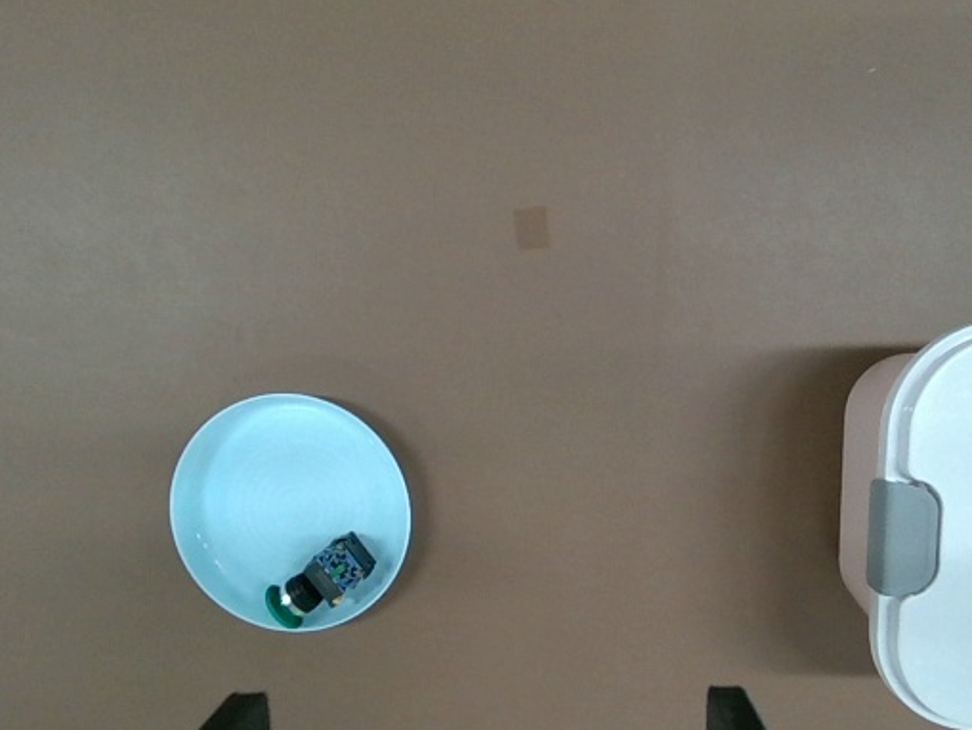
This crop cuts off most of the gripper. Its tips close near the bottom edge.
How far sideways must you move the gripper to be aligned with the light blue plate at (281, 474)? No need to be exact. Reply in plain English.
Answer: About 189 millimeters left.
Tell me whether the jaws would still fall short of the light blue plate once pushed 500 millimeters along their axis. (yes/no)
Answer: No
